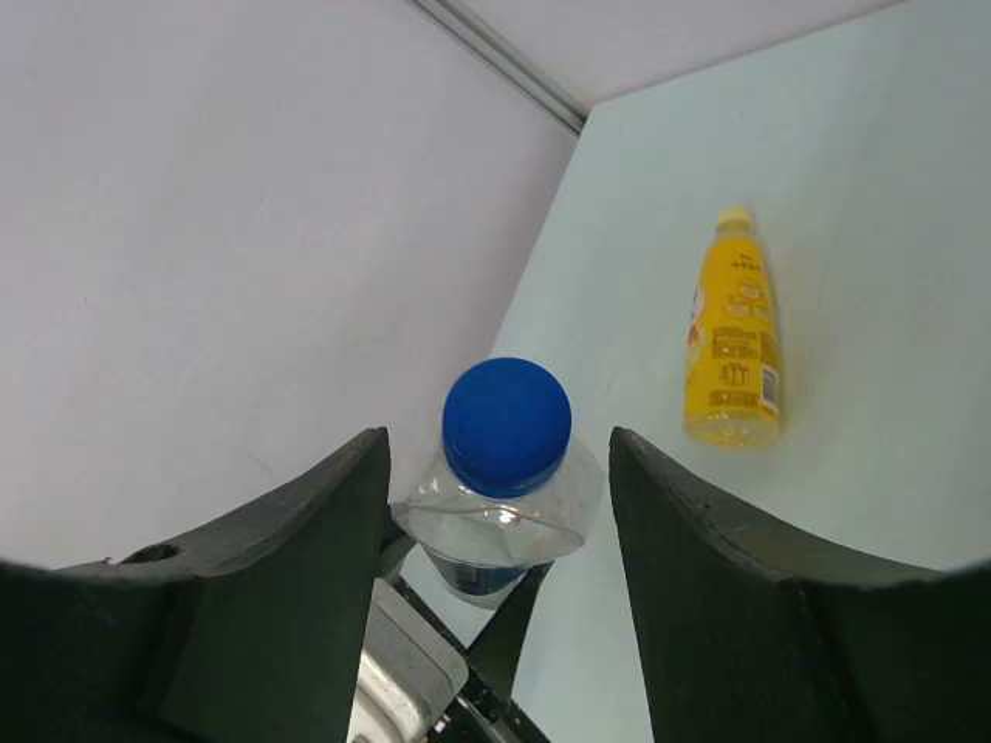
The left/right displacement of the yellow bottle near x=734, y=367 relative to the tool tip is 17 centimeters to the right.
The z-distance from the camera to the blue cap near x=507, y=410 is 14 centimeters.
